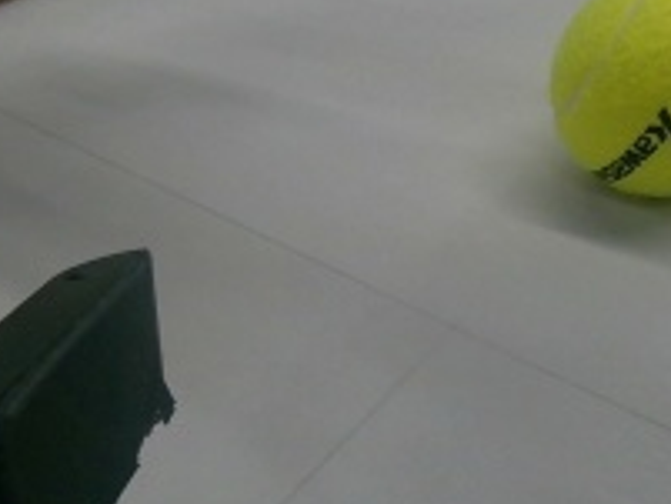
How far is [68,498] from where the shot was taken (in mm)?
74

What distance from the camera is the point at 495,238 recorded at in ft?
0.71

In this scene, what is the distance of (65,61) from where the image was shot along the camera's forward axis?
0.36 metres

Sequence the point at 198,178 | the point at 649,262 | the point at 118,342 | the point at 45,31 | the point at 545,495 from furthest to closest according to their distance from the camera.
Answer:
the point at 45,31
the point at 198,178
the point at 649,262
the point at 545,495
the point at 118,342

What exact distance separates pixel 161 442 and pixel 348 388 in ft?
0.15

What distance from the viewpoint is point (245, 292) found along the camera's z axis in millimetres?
214

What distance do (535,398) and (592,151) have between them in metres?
0.08

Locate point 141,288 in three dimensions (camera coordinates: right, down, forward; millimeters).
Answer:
(-23, 4, 91)

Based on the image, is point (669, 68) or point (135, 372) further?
point (669, 68)

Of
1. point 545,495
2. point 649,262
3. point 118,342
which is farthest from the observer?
point 649,262

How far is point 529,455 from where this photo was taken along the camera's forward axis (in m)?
0.16

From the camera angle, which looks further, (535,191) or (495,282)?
(535,191)

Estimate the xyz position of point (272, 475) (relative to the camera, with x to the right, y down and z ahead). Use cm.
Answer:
(-1.4, 5.0, 16.4)

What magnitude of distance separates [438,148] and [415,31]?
105 mm

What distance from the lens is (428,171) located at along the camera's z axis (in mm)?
248

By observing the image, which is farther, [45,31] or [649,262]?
[45,31]

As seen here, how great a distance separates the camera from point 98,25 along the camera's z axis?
391 millimetres

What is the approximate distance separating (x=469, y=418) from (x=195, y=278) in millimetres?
95

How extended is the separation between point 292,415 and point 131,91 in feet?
0.66

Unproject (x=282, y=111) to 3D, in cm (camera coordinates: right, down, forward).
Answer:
(-2.1, -5.6, 29.5)

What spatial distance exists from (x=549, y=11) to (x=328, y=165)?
0.511 feet

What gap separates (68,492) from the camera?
2.90 inches

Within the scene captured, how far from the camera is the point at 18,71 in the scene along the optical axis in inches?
13.97
